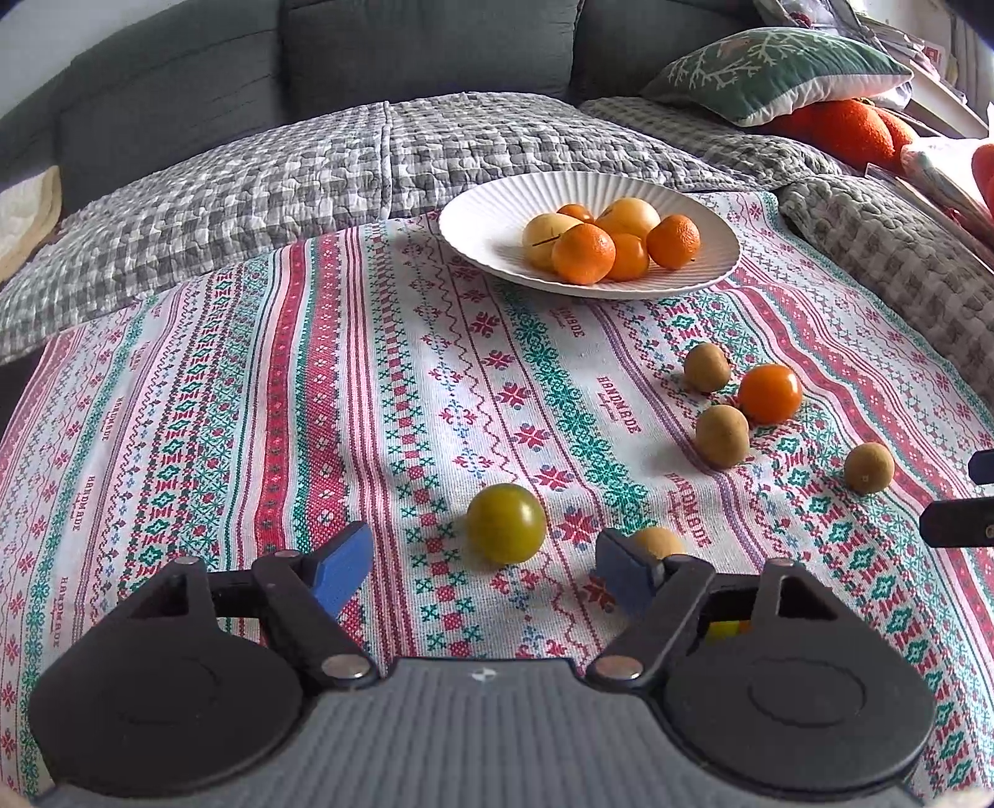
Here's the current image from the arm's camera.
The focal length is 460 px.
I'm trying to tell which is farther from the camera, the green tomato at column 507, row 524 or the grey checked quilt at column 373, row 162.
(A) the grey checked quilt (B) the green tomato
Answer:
A
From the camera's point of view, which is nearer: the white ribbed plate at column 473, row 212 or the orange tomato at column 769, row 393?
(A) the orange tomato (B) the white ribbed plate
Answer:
A
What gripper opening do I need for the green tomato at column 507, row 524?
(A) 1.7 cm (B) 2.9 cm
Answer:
B
